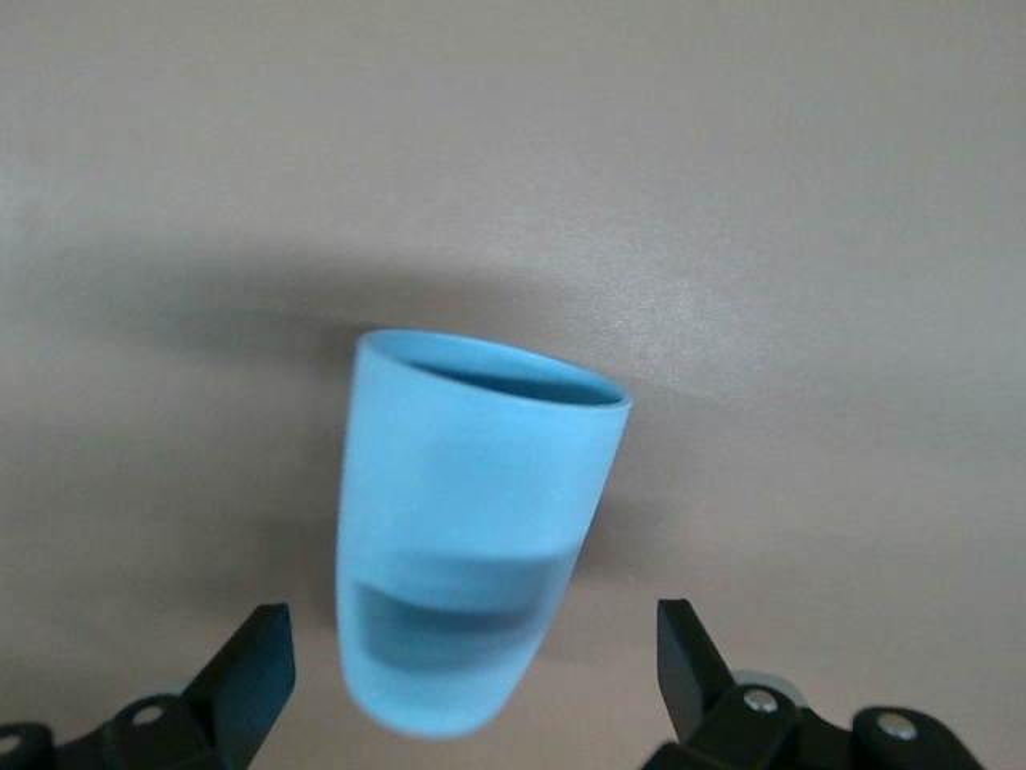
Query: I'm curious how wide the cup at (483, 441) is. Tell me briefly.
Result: About 2.6 in, judging by the image.
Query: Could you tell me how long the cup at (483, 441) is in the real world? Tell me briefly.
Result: Best guess, 4.5 in.
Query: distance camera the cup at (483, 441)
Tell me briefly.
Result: Roughly 5.7 in.
